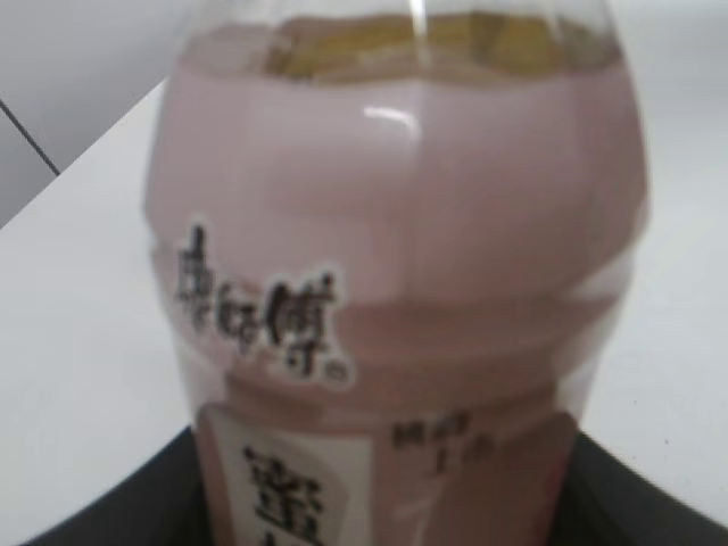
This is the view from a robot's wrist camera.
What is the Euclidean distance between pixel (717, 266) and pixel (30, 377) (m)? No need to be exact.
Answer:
Looks like 0.33 meters.
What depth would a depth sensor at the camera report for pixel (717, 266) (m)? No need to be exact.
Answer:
It's roughly 0.24 meters from the lens.
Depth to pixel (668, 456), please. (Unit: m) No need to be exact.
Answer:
Its depth is about 0.19 meters.
